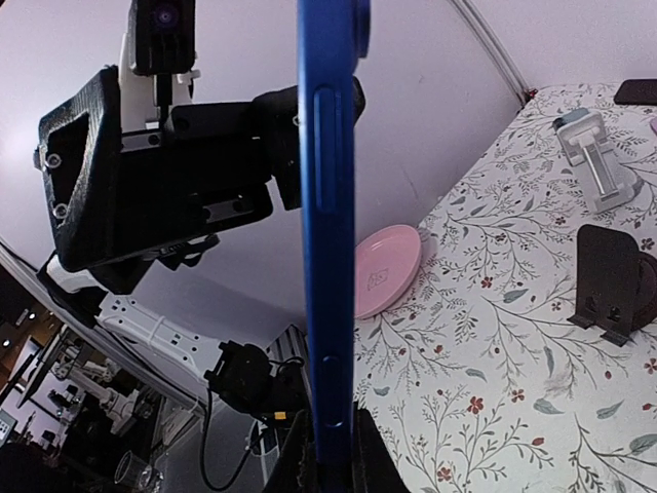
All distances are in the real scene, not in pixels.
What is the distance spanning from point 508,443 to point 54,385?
4114mm

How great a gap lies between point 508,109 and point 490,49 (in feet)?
0.47

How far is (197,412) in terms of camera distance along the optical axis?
27.14 inches

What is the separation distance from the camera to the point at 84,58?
0.46 m

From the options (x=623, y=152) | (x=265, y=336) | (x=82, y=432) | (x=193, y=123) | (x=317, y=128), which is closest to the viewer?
(x=317, y=128)

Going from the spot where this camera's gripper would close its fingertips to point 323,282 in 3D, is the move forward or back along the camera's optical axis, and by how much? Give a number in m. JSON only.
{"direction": "back", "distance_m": 0.041}

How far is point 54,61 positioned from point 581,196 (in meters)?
0.88

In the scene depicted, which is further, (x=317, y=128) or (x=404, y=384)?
(x=404, y=384)

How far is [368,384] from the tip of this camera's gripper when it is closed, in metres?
0.38

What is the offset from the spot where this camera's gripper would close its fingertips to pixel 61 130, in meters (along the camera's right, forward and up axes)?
(-0.099, 0.003, 0.094)

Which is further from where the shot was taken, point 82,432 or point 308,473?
point 82,432

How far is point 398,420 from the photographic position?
36.2 centimetres

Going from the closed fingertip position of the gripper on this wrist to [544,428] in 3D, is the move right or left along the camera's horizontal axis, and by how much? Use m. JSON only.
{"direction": "right", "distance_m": 0.187}

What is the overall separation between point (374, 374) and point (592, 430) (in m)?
0.29

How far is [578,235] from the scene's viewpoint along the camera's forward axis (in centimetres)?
25.8

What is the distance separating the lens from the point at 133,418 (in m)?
1.00

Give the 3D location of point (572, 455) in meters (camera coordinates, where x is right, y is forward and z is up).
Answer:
(0.198, 0.202, -0.172)

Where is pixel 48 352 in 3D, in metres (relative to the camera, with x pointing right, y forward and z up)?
(-0.722, 0.667, -0.278)

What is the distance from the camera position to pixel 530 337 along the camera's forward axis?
314mm

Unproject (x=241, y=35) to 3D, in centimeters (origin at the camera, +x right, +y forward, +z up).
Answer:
(-15.5, 52.7, 36.7)

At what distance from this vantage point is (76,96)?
86 mm

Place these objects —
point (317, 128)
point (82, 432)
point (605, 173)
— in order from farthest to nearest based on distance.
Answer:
1. point (82, 432)
2. point (605, 173)
3. point (317, 128)

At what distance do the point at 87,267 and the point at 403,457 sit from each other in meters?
0.35

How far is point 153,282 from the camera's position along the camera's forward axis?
621 mm

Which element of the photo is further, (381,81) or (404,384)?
(381,81)

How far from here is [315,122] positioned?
0.149 ft
